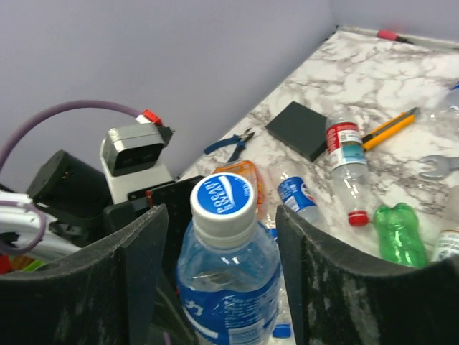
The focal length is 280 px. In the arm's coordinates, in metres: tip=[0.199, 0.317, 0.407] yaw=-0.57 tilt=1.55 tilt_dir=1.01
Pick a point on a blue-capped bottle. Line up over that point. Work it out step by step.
Blue-capped bottle: pixel (228, 265)
Where the gripper would land: (343, 332)
Gap right in the image: about -0.003 m
Gap up in the image: about -0.025 m (measured parallel to the ground, though from here the point appears above the landing spot)
Image right, in the arm's axes = (cos(yaw), sin(yaw)) = (cos(-0.57), sin(-0.57)) = (0.842, -0.540)
Image up, in the arm's axes = (-sin(yaw), cos(yaw)) = (0.540, 0.842)
Move = gap right * image right + gap up * image up = -0.003 * (0.842, -0.540) + (-0.025) * (0.540, 0.842) = (-0.016, -0.019) m
Goal = tip + move = (0.199, 0.317) + (-0.016, -0.019) = (0.183, 0.298) m
Length of the move = sqrt((-0.016)^2 + (-0.019)^2) = 0.025 m
Lined up to begin with (within 0.02 m)? 0.025 >= 0.02, so no
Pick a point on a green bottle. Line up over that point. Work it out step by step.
Green bottle: pixel (396, 223)
Where the gripper would land: (343, 332)
Gap right in the image: about 0.116 m
Gap up in the image: about 0.122 m
Image right, in the arm's axes = (cos(yaw), sin(yaw)) = (cos(-0.57), sin(-0.57)) = (0.842, -0.540)
Image up, in the arm's axes = (-sin(yaw), cos(yaw)) = (0.540, 0.842)
Move = gap right * image right + gap up * image up = 0.116 * (0.842, -0.540) + 0.122 * (0.540, 0.842) = (0.164, 0.040) m
Goal = tip + move = (0.199, 0.317) + (0.164, 0.040) = (0.363, 0.357) m
Length of the move = sqrt(0.164^2 + 0.040^2) = 0.169 m
Lined up to begin with (within 0.02 m)? 0.169 >= 0.02, so no
